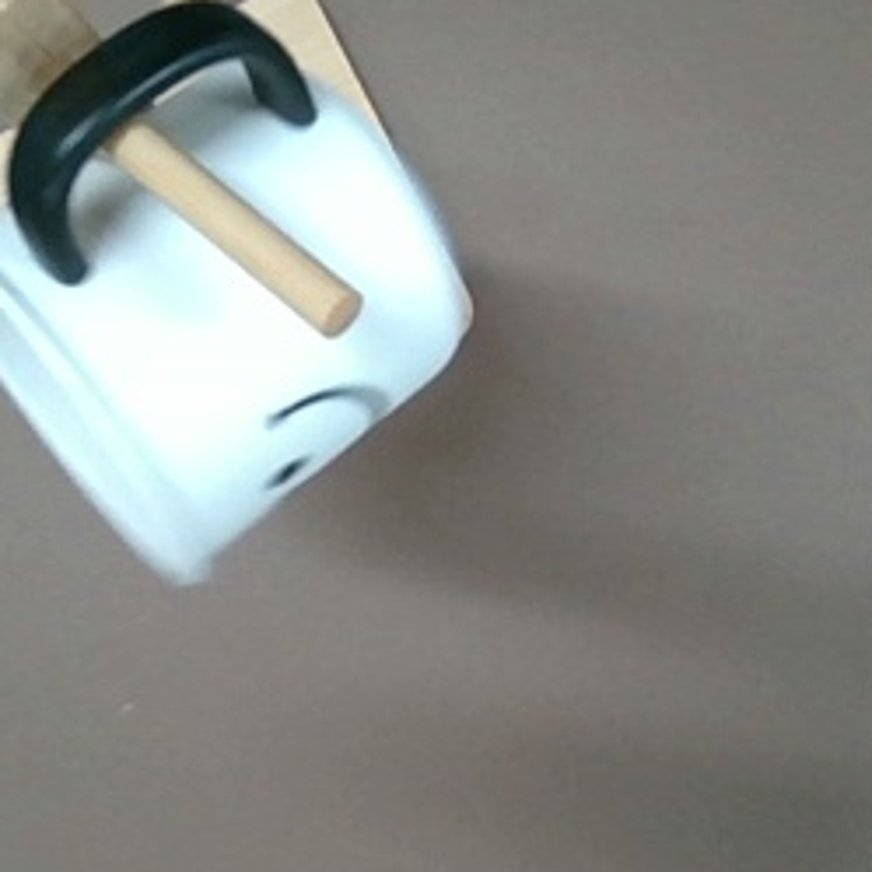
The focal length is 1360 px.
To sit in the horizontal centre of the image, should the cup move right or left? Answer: Right.
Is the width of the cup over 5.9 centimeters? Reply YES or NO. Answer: YES.
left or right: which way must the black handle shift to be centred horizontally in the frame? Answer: Right.
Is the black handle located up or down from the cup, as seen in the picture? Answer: Up.
